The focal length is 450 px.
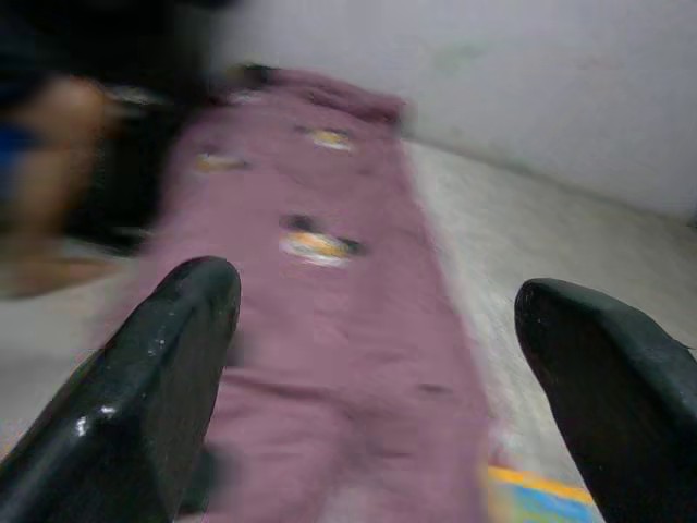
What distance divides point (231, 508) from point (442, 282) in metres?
0.520

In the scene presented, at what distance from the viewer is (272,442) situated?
1.314ft

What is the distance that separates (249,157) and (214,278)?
2.803 ft

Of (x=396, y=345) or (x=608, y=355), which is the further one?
(x=396, y=345)

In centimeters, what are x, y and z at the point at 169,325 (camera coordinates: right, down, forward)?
(-2.8, 1.0, 6.7)

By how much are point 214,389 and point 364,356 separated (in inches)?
18.65

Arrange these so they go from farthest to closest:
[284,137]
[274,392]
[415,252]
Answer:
[284,137], [415,252], [274,392]

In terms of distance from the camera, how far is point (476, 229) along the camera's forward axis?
1029 millimetres

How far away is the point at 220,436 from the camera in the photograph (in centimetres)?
41.0

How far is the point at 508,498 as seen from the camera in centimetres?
46.6

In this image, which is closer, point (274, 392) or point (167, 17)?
point (274, 392)

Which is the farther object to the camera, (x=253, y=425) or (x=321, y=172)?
(x=321, y=172)

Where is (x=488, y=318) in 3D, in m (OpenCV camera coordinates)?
(0.237, 0.097, 0.755)

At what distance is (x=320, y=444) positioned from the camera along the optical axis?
1.287 ft

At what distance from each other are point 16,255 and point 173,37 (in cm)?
55.3

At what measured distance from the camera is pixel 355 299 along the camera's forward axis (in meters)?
0.638

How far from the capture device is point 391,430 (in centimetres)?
43.1

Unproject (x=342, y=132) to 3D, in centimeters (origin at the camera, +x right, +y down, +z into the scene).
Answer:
(-2.0, -34.0, 115.6)

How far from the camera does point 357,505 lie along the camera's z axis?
0.358 m

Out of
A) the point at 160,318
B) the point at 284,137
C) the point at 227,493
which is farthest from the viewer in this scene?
the point at 284,137

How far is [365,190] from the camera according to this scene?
0.941 meters

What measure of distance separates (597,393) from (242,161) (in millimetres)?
868

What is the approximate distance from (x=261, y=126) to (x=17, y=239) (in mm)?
550
